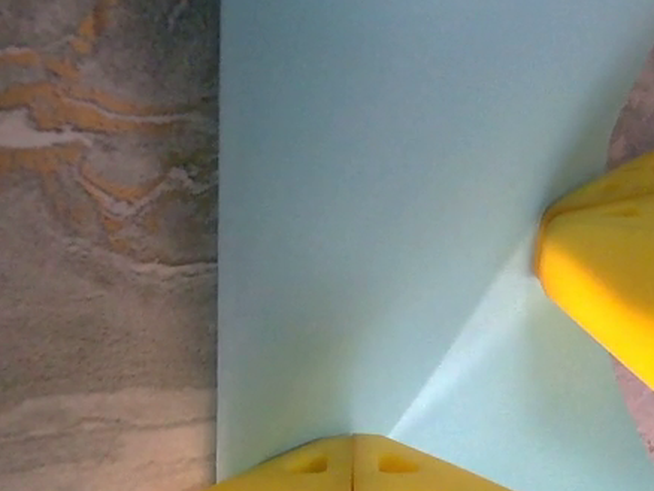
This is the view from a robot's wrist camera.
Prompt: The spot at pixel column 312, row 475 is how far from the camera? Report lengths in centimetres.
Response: roughly 7.6cm

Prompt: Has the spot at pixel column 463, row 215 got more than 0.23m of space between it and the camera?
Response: no

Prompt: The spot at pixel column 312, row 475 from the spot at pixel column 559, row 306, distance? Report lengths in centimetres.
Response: roughly 6.3cm

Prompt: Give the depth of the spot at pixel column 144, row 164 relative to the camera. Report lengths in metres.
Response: roughly 0.062m

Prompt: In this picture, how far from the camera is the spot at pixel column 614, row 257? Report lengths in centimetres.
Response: roughly 9.7cm

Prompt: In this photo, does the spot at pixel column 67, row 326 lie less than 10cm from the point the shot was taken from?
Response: yes

